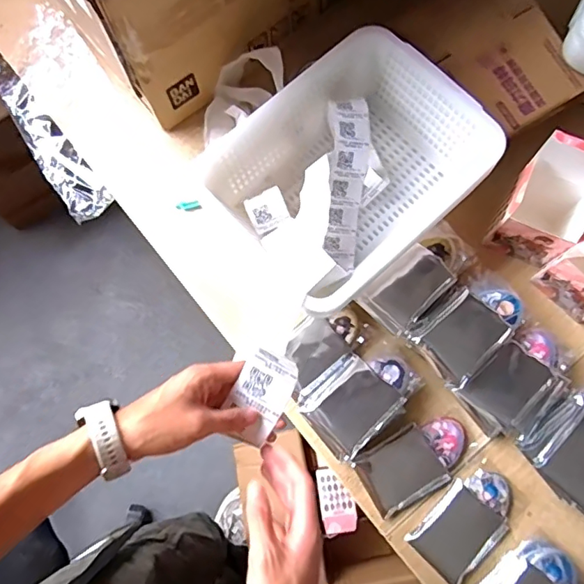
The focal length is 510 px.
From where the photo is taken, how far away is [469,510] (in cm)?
67.7

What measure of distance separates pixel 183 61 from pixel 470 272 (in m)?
0.504

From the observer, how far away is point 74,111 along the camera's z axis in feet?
2.725

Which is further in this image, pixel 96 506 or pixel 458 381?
pixel 96 506

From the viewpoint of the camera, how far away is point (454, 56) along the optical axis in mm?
703

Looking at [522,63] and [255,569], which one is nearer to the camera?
[255,569]

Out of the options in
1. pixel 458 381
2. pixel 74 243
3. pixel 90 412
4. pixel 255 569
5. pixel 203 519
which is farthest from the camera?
pixel 74 243

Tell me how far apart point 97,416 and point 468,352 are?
459 millimetres

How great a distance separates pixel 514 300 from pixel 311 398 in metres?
0.300

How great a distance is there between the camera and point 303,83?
674mm

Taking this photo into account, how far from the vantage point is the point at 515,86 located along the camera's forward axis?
0.696 meters

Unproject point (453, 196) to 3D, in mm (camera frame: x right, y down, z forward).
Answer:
(201, -118, 630)

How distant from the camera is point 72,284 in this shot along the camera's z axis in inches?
61.19

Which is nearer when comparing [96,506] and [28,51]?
[28,51]

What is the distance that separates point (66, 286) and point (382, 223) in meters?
1.169

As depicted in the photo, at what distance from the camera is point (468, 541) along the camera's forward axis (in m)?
0.670

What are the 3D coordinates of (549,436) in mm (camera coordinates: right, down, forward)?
(329, 185, 646)

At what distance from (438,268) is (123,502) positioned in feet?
3.613

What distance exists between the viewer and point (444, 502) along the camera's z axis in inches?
26.88

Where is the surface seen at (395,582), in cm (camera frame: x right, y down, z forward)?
(24.2, 67.7, 118.1)

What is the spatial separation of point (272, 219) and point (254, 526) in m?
0.402

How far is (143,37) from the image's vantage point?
63.1cm

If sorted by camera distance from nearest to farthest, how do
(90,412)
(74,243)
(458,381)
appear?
(90,412), (458,381), (74,243)
